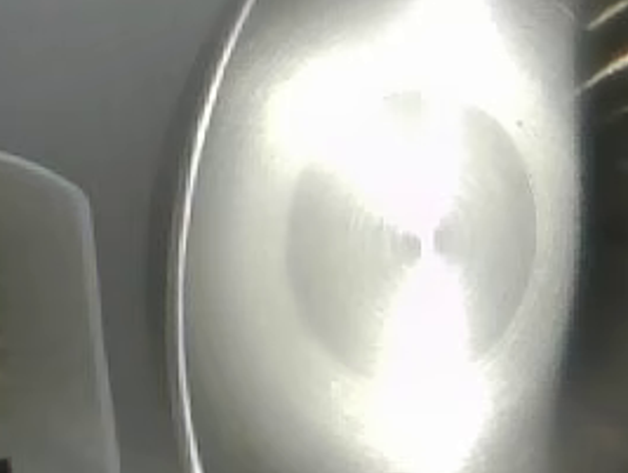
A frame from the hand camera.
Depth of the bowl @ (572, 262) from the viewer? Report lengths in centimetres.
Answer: Roughly 31.8cm from the viewpoint.
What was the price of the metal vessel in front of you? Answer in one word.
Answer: Unknown
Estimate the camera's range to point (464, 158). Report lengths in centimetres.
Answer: Roughly 30.8cm from the viewpoint.
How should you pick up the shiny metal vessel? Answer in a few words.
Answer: Grip its rim gently
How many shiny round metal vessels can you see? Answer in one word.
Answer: One
